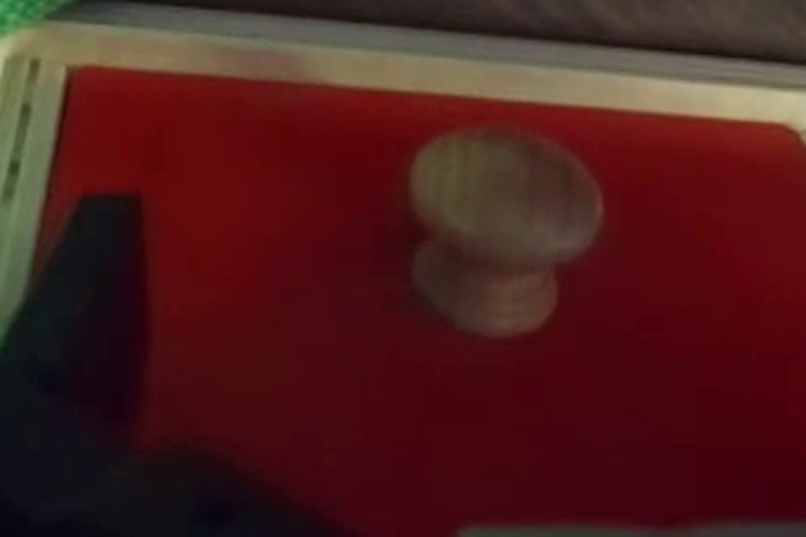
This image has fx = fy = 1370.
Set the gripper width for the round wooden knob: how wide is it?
Around 2 centimetres across.
